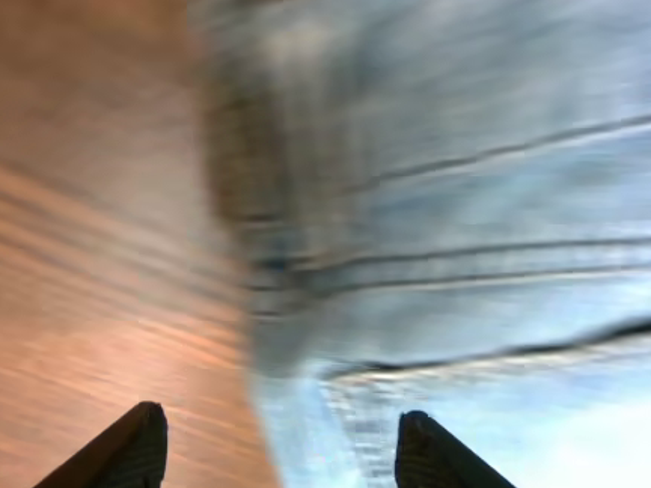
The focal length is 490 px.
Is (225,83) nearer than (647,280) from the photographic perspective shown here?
Yes

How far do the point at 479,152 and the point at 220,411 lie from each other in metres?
0.111

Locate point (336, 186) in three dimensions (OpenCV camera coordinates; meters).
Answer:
(0.002, -0.012, 0.104)

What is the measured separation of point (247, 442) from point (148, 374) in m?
0.046

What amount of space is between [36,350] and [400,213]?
0.358ft

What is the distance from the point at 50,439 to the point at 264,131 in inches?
5.59

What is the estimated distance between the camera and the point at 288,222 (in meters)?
0.109

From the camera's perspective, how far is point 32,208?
0.104 meters

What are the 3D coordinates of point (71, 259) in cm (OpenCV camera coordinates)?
(-6.2, 0.4, 11.4)

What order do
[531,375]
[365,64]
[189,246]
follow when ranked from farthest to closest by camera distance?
[531,375] → [189,246] → [365,64]

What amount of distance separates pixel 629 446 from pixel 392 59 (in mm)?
155

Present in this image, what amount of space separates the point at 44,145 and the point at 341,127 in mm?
60

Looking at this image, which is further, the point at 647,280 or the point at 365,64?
the point at 647,280

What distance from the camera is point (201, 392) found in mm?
148

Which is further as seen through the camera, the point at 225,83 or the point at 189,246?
the point at 189,246

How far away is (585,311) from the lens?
5.03 inches

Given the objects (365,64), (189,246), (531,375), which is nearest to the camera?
(365,64)

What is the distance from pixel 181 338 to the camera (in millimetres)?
132

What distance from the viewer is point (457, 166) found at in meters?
0.102

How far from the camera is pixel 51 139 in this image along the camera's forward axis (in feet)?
0.309

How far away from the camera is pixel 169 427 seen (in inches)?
6.29

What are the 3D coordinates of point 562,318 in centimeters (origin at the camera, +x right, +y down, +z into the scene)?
(6.0, 1.9, 13.0)

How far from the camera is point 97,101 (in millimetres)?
90
